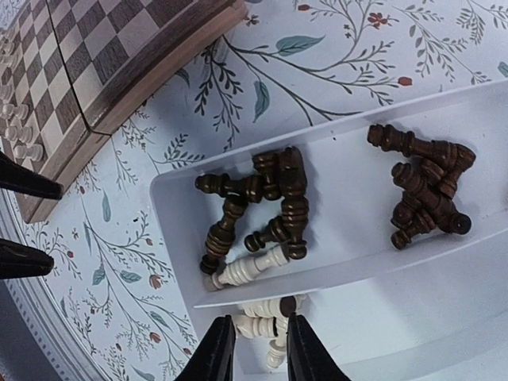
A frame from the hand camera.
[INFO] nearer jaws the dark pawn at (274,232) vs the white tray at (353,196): The dark pawn
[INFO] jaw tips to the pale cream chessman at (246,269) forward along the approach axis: 6 cm
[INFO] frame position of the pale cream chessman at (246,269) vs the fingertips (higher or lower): Higher
